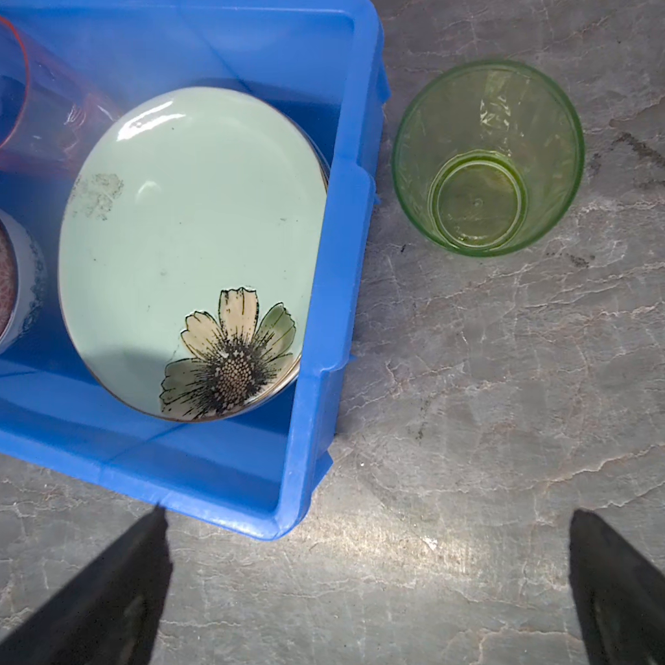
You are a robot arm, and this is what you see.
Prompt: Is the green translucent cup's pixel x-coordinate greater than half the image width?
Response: Yes

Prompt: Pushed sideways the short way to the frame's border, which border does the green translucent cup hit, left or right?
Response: Right

